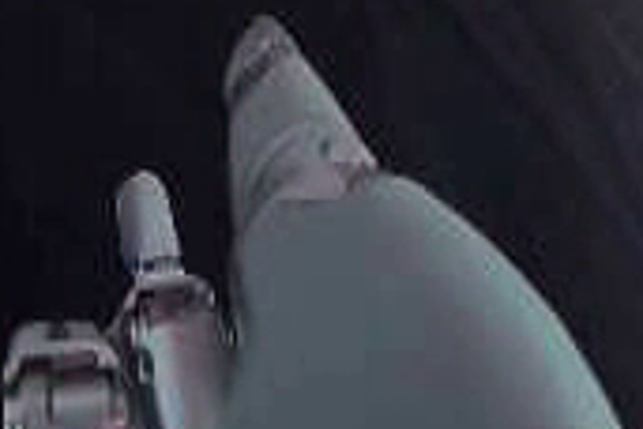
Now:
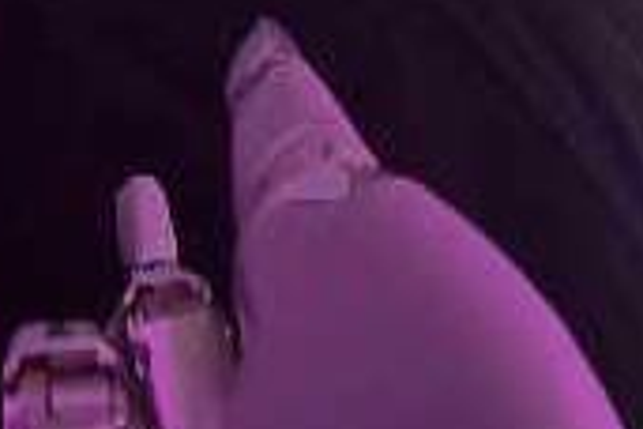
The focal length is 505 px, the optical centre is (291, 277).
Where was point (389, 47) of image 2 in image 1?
[364, 15]
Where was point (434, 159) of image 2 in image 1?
[408, 128]
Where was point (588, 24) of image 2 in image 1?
[567, 0]
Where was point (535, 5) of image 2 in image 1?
out of view
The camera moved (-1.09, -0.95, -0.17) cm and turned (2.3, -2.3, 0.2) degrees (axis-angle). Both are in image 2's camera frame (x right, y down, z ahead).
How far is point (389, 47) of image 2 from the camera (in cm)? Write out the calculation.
Same point in image 1: (364, 15)
Lens distortion: too large to triangulate
Estimated depth ≈ 81.3 cm
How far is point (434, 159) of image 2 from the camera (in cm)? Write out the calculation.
Same point in image 1: (408, 128)
Lens distortion: too large to triangulate
Estimated depth ≈ 79.1 cm
